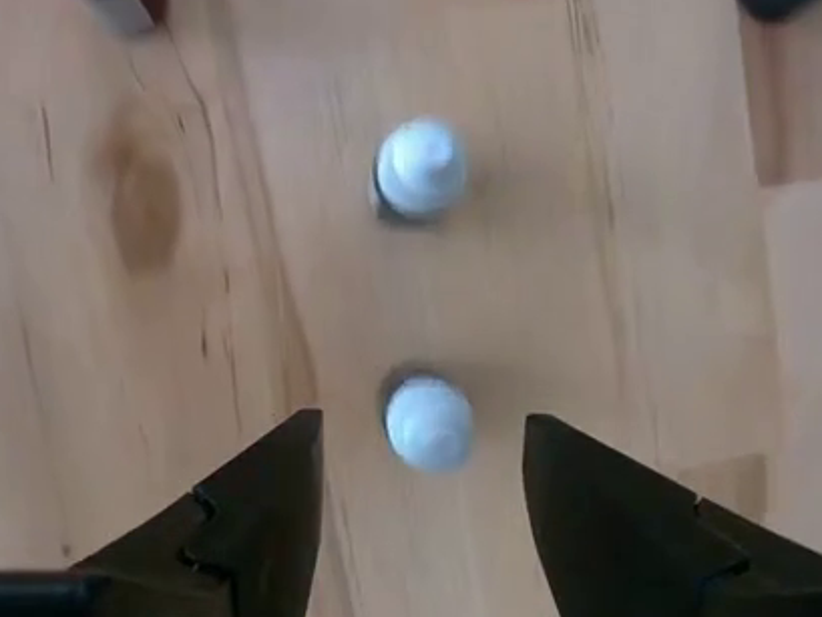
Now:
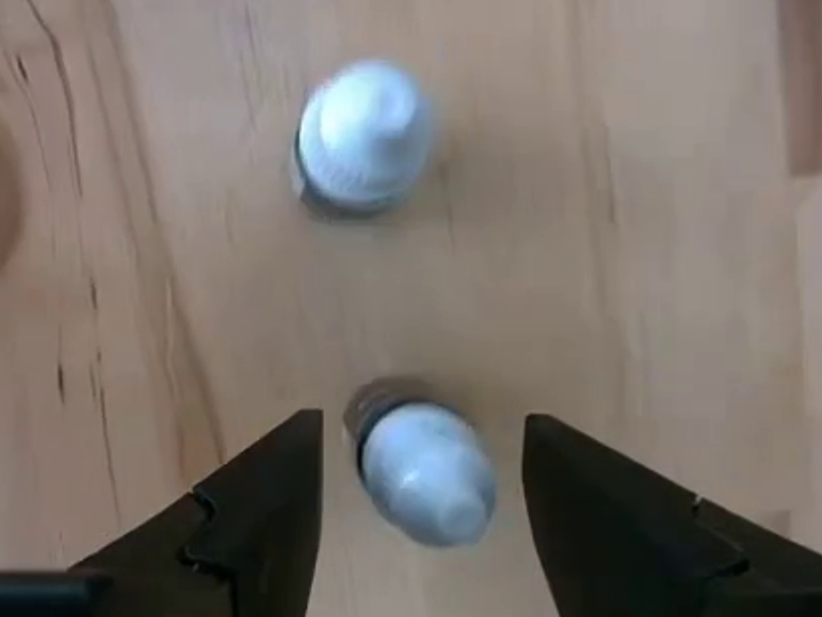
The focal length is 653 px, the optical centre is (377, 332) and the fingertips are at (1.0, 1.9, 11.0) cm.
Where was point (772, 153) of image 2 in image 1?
[743, 168]
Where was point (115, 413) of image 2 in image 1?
[241, 366]
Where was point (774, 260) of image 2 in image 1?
[747, 253]
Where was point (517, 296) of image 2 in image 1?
[536, 282]
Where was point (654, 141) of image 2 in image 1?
[644, 160]
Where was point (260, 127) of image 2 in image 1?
[345, 161]
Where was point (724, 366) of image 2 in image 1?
[704, 337]
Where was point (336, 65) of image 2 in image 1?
[401, 117]
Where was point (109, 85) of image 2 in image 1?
[240, 133]
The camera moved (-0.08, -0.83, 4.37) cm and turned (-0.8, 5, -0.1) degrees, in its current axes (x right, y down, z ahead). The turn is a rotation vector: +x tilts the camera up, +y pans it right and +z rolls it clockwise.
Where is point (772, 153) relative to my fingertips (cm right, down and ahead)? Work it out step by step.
Same point in image 1: (743, 168)
Lens distortion: small
Without the rotation = (743, 168) rotated by (0.8, -5, 0.1) degrees = (673, 166)
Parallax in x = 673 - 772 = -99 px
Pixels from centre = 673 - 377 = 296 px
Depth = (focal length * move right - pixels from centre * move ahead) / parallax = (653 * (-0.08) - 296 * 4.37) / (-99) = (-52.24 - 1293.52) / (-99) = -1345.76 / (-99) = 13.6 cm
Right of the camera = (x - centre x) * depth / focal length = (772 - 377) * 13.6 / 653 = 8.2 cm
Down from the camera = (y - centre y) * depth / focal length = (153 - 332) * 13.6 / 653 = -3.7 cm
From the fingertips = (right, down, depth) - fingertips = (8.2, -3.7, 13.6) - (1.0, 1.9, 11.0) = (7.2, -5.6, 2.6) cm
Between the fingers? no
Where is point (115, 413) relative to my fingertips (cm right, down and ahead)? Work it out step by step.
Same point in image 1: (241, 366)
Lens distortion: small
Without the rotation = (241, 366) rotated by (0.8, -5, 0.1) degrees = (180, 357)
Parallax in x = 180 - 115 = 65 px
Pixels from centre = 180 - 377 = -197 px
Depth = (focal length * move right - pixels from centre * move ahead) / parallax = (653 * (-0.08) - (-197) * 4.37) / 65 = (-52.24 - (-860.89)) / 65 = 808.65 / 65 = 12.4 cm
Right of the camera = (x - centre x) * depth / focal length = (115 - 377) * 12.4 / 653 = -5.0 cm
Down from the camera = (y - centre y) * depth / focal length = (413 - 332) * 12.4 / 653 = 1.5 cm
From the fingertips = (right, down, depth) - fingertips = (-5.0, 1.5, 12.4) - (1.0, 1.9, 11.0) = (-6.0, -0.4, 1.4) cm
Between the fingers? no
